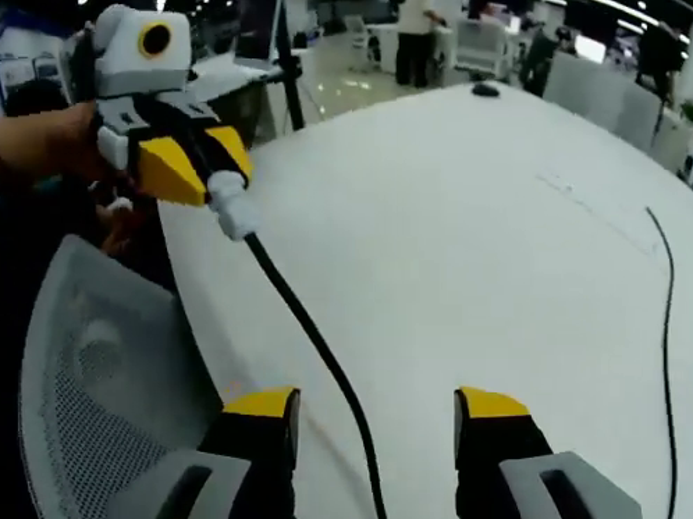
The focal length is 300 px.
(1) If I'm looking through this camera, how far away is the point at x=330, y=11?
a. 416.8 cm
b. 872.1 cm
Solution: a.
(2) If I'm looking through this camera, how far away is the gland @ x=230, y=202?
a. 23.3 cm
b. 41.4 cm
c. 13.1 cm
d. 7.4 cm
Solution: c.
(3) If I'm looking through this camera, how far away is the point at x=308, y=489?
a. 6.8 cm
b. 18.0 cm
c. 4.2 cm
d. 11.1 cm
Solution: b.
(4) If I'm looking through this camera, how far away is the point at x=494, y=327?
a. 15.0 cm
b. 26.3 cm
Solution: b.
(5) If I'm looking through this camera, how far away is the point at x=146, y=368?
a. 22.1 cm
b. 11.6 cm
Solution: a.
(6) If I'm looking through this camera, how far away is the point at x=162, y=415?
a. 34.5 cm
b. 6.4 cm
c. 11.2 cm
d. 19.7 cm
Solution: d.
